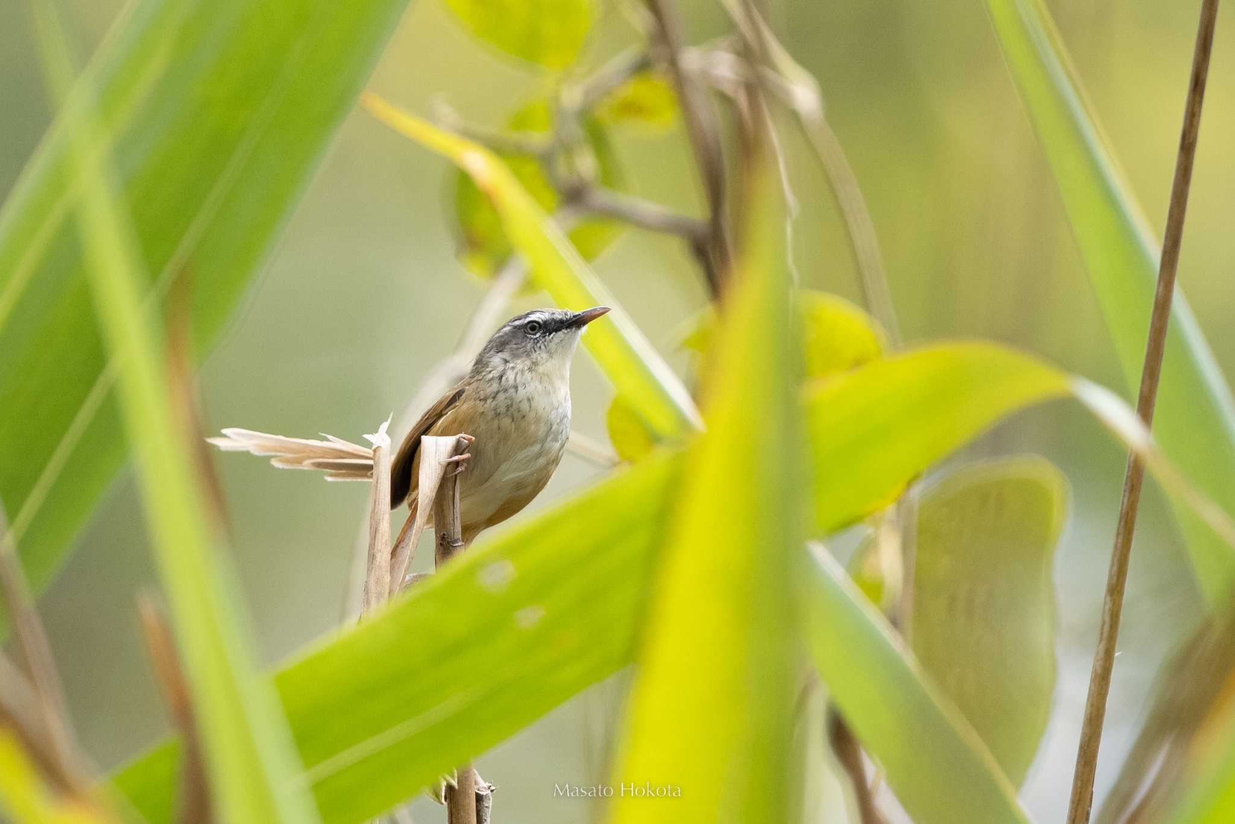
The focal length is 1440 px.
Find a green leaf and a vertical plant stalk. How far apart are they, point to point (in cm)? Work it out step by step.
Green leaf: at (562, 277), depth ≈ 46.1 cm
Vertical plant stalk: at (378, 522), depth ≈ 46.3 cm
Difference across the image ≈ 9.8 cm
Depth difference = 46.3 − 46.1 = 0.2 cm
Distance = √(difference across the image² + depth difference²) = √(9.8² + 0.2²) = 9.8 cm
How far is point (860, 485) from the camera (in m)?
0.36
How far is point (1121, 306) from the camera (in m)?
0.44
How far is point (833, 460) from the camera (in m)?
0.36
